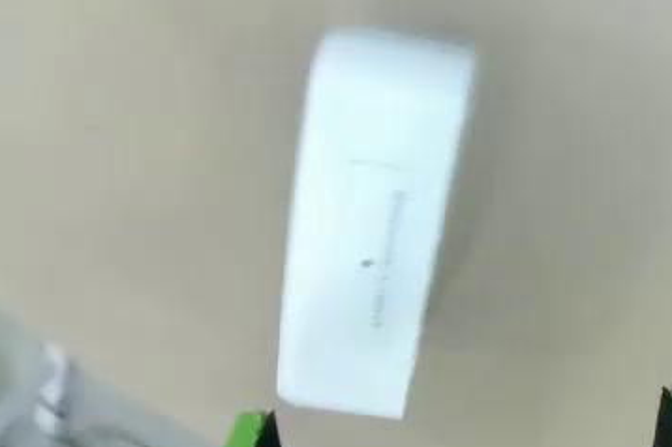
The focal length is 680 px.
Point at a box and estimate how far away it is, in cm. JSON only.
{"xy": [378, 222], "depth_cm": 21.5}
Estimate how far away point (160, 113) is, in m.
0.290
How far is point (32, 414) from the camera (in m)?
1.548
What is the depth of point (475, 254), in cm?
29.3
